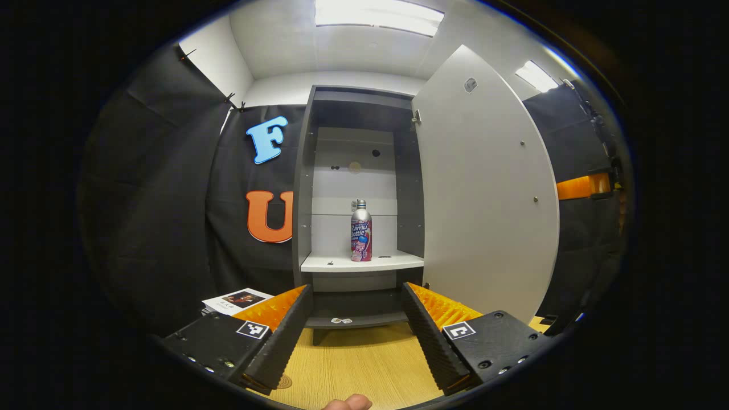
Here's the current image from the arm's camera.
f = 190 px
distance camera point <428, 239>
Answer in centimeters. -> 45.8 cm
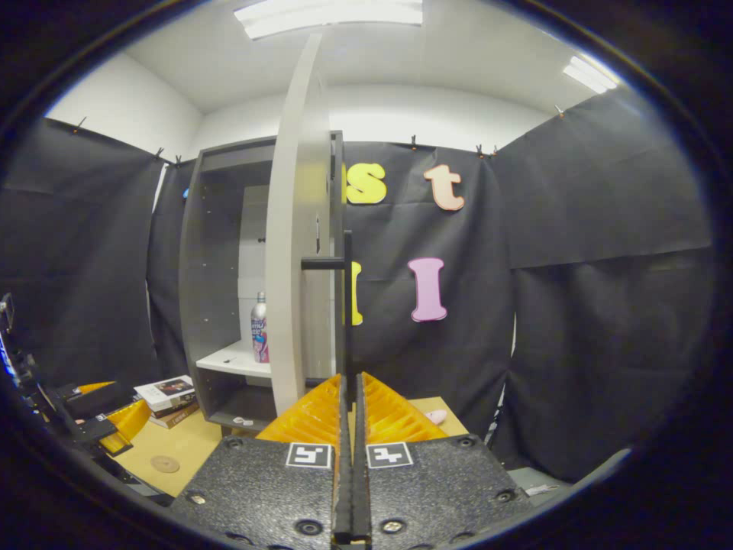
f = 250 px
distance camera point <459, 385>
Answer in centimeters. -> 99.5 cm
